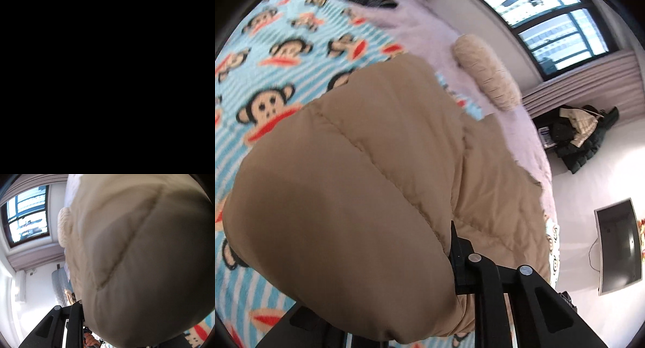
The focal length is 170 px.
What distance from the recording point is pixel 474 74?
43.5 centimetres

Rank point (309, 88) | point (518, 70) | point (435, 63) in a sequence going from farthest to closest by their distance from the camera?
point (518, 70) → point (435, 63) → point (309, 88)

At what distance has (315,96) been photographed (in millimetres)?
132

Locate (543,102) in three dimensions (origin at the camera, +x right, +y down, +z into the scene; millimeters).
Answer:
(1112, -719, 1273)

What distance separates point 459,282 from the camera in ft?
0.219

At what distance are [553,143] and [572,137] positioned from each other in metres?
0.227

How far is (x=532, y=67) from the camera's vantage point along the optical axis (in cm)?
117.6

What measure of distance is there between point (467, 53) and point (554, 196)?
1.603 m

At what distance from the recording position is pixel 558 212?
122.3 cm

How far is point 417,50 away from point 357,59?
197 millimetres

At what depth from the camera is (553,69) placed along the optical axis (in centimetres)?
113.8

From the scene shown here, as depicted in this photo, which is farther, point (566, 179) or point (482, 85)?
point (566, 179)

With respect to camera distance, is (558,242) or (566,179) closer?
(558,242)

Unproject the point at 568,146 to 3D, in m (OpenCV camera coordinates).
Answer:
(1.344, -0.290, 1.214)

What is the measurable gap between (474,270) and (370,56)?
11.13 inches

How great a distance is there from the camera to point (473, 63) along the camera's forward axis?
41.2cm

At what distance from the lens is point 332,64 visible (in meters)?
0.150

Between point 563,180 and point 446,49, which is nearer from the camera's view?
point 446,49

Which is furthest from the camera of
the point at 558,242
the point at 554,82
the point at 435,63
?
the point at 554,82

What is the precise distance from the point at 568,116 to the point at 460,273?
75.96 inches

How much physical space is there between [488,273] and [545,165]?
3.246 feet

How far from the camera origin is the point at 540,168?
0.720 metres

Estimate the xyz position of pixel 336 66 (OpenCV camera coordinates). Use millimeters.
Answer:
(-117, -137, 153)
